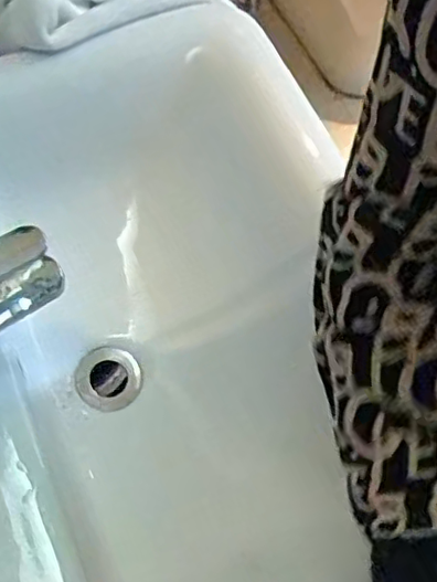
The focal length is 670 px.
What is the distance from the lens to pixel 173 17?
23.67 inches

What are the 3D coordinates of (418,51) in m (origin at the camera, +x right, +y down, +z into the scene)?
(0.070, -0.085, 0.248)

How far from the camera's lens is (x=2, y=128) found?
1.834 feet

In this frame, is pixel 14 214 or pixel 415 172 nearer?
pixel 415 172

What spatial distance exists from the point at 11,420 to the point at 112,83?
0.311 metres

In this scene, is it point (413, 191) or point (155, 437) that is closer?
point (413, 191)

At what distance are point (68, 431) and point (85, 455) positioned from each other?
0.027 metres

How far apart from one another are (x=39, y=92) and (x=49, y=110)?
1.8cm

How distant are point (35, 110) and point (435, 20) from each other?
408 mm

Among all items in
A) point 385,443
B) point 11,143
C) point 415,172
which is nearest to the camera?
point 415,172

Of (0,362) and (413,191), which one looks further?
(0,362)

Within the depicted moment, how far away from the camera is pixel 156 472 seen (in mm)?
552

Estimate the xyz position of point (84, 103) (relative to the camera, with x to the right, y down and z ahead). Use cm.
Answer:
(-12.0, -16.7, 58.7)

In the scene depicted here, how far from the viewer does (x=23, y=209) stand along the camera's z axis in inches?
23.58

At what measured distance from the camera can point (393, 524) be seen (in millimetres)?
328

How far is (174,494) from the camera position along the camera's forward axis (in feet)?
1.770

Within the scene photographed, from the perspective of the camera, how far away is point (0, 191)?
1.894ft

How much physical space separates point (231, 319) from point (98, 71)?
250 millimetres

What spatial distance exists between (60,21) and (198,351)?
0.315m

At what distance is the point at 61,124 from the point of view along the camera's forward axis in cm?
58.3

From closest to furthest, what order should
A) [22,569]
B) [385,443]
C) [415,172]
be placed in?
[415,172], [385,443], [22,569]

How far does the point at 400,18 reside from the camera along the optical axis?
0.252m

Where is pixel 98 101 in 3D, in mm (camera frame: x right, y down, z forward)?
(-108, -171, 593)
